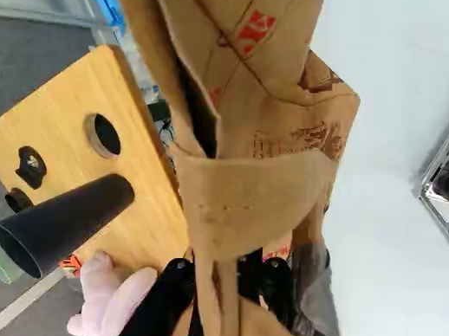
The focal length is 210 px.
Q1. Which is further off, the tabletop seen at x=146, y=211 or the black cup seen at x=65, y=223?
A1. The tabletop

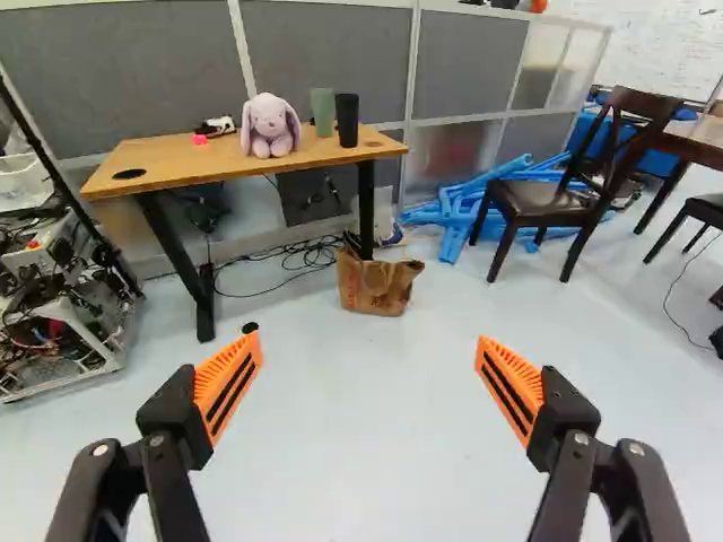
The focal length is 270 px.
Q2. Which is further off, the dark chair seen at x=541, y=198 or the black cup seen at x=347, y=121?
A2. The dark chair

